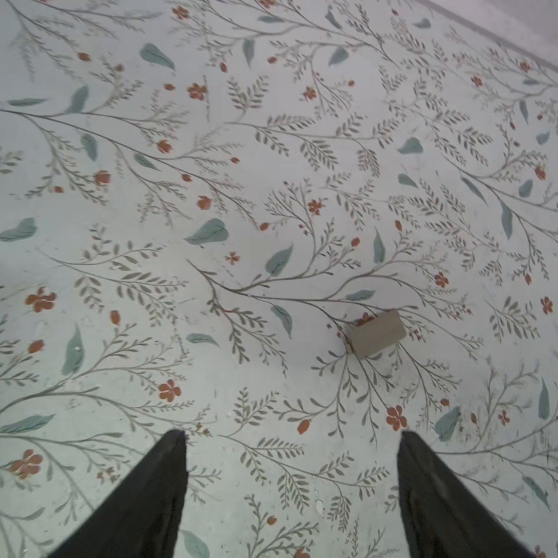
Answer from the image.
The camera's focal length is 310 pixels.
Input: Advance the TCP 10 cm along its approach direction: would it remain short of the small tan block seen at (375, 333)?
1. No
2. Yes
Output: 2.
Input: Does the small tan block seen at (375, 333) sit on the left-hand side of the gripper in this picture?
1. No
2. Yes
Output: 1.
